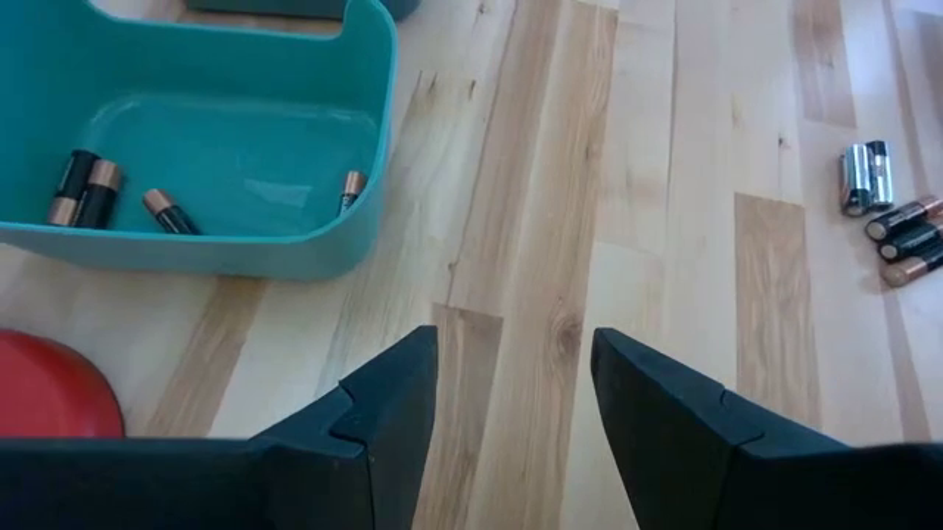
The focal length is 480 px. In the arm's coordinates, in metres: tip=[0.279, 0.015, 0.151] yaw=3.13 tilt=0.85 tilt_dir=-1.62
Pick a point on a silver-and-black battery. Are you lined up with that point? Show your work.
Silver-and-black battery: pixel (881, 178)
Where the gripper would land, going straight down: (487, 446)
Offset right in the image ~ 0.253 m
Offset up in the image ~ 0.158 m
Image right, in the arm's axes = (cos(yaw), sin(yaw)) = (cos(3.13), sin(3.13)) = (-1.000, 0.012)
Image up, in the arm's axes = (-sin(yaw), cos(yaw)) = (-0.012, -1.000)
Move = offset right * image right + offset up * image up = 0.253 * (-1.000, 0.012) + 0.158 * (-0.012, -1.000) = (-0.255, -0.155) m
Target = tip + move = (0.279, 0.015) + (-0.255, -0.155) = (0.024, -0.140) m
Length of the move = sqrt((-0.255)**2 + (-0.155)**2) = 0.298 m
Lined up (within 0.02 m)? 0.298 >= 0.02, so no
